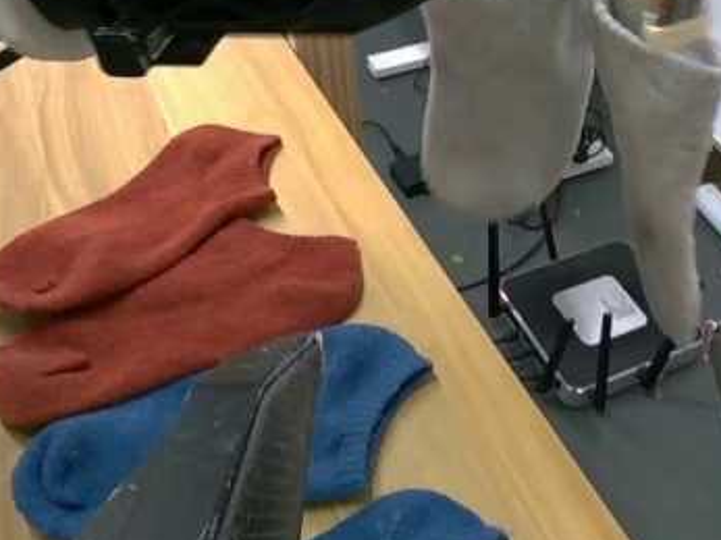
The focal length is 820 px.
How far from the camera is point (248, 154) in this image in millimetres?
512

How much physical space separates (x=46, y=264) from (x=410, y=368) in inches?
8.33

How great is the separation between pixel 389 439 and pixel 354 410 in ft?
0.069

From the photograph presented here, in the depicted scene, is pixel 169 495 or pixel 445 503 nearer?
pixel 169 495

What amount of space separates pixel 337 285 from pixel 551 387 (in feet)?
2.415

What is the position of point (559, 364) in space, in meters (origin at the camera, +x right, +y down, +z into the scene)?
(0.272, 0.128, 1.086)

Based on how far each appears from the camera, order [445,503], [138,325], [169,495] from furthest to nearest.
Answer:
[138,325] > [445,503] > [169,495]

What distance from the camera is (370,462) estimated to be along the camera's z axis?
0.361 meters

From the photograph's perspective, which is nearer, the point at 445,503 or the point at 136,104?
the point at 445,503

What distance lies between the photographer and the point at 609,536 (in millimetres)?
328

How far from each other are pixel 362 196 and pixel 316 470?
0.612 feet

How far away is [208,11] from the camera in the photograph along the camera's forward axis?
200mm

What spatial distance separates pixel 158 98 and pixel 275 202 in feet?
0.497

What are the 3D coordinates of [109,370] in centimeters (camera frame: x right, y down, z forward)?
(-11.7, 4.7, 39.5)

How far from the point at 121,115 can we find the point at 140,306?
0.644 ft

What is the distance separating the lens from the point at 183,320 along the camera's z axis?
42.2 cm

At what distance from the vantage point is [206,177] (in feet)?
1.655

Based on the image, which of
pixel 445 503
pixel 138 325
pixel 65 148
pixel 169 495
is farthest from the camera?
pixel 65 148

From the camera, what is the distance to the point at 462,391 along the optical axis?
38.6cm

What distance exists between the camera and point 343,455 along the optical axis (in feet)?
1.184

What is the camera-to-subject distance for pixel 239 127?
551 millimetres

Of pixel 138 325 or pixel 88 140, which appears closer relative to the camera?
pixel 138 325

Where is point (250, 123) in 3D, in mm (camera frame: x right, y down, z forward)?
(-73, -98, 553)
